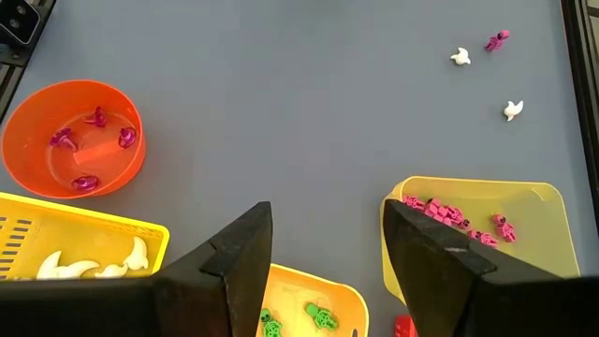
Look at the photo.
Find the depth of the yellow tray seen at x=533, y=225.
[A] 342mm [B] 160mm [C] 75mm [D] 35mm
[A]
Can you measure the orange bowl seen at x=38, y=168 to the yellow tray seen at x=533, y=225?
[A] 529mm [B] 976mm
[A]
Report the point-to-point distance between the spot at pixel x=49, y=183 and the spot at pixel x=117, y=51.
[A] 40mm [B] 83mm [C] 168mm
[C]
